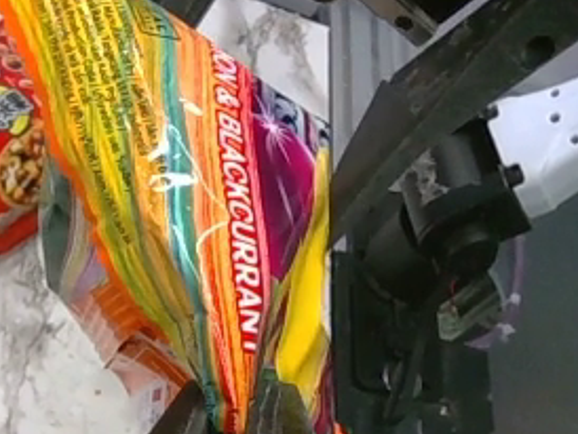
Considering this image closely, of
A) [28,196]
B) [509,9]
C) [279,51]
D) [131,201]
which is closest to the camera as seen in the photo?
[131,201]

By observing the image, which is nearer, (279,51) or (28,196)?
(28,196)

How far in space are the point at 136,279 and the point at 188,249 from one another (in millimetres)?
11

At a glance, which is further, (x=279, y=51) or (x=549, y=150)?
(x=279, y=51)

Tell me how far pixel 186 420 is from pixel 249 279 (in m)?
0.026

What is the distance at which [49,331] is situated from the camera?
481 millimetres

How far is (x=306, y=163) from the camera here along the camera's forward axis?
154 millimetres

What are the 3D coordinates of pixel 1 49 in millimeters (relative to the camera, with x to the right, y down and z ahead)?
(-178, -103, 519)

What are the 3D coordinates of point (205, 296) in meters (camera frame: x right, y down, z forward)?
(-0.013, 0.012, 0.127)

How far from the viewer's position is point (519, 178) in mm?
488

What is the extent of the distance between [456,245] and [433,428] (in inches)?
5.41

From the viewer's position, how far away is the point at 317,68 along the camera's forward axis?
72.2 centimetres

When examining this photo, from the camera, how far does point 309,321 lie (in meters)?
0.143

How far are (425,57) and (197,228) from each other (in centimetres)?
13.4

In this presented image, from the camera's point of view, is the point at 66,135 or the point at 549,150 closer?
the point at 66,135

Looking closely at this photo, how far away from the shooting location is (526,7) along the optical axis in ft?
0.697

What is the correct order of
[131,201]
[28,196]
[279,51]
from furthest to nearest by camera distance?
1. [279,51]
2. [28,196]
3. [131,201]

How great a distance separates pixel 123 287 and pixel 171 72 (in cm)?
3.7

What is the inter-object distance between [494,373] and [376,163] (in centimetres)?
42.3

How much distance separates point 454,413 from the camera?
573 millimetres

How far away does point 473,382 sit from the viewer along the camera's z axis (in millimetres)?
597

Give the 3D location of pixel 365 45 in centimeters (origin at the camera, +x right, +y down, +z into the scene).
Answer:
(6.9, -15.3, 76.3)

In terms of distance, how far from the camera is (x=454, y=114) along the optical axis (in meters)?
0.222
